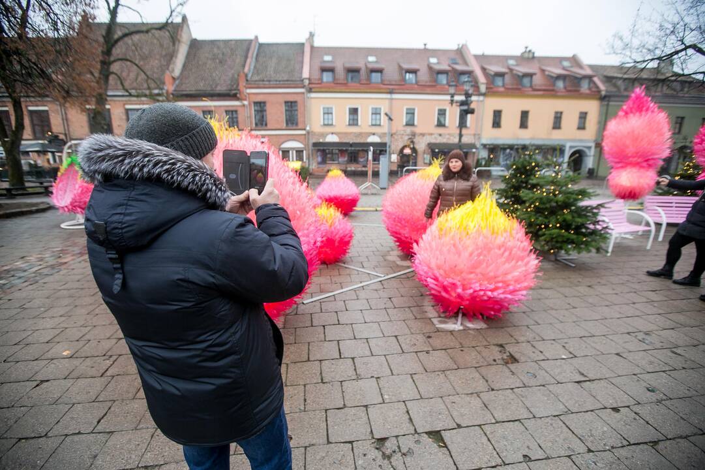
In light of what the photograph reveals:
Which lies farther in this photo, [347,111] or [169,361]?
[347,111]

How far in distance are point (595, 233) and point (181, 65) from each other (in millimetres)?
34667

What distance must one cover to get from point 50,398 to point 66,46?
749 centimetres

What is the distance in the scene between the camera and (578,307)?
4.05 m

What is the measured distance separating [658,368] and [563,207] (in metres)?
3.17

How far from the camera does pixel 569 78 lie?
3058 cm

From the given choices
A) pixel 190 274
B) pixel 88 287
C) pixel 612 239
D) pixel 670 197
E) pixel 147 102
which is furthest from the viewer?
pixel 147 102

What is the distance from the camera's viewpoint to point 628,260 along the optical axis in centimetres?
588

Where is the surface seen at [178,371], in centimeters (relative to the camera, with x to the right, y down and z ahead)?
(-65, 51, 121)

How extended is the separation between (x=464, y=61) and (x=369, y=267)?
3319 centimetres

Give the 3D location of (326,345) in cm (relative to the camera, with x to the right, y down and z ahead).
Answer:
(-26, 109, 321)

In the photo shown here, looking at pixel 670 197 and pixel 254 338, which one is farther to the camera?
pixel 670 197

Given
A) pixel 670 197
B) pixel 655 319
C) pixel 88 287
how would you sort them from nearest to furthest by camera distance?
pixel 655 319, pixel 88 287, pixel 670 197

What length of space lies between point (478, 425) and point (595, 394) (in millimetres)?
1072

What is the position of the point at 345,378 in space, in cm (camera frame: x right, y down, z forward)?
(-5, 120, 272)

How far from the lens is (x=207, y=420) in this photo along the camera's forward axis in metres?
1.25

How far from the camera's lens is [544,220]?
5.45 meters

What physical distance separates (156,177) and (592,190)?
6.64 m

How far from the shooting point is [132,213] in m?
1.02

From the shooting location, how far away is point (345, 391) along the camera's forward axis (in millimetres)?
2570

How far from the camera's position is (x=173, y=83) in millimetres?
28125

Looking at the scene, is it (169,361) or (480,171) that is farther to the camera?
(480,171)

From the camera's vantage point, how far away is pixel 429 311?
13.0 ft
